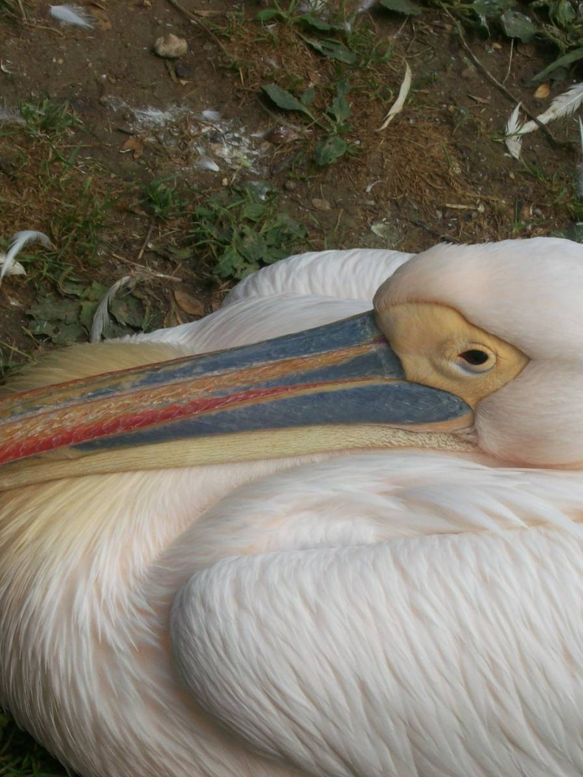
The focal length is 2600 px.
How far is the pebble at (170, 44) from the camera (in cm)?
189.7
